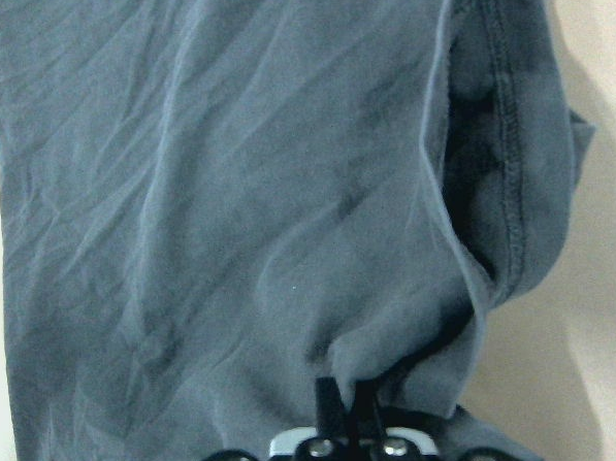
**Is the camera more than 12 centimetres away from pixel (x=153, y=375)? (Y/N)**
Y

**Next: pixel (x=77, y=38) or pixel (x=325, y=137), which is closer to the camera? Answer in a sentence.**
Pixel (x=325, y=137) is closest.

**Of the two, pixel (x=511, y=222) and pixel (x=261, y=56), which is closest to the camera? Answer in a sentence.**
It looks like pixel (x=511, y=222) is nearer.

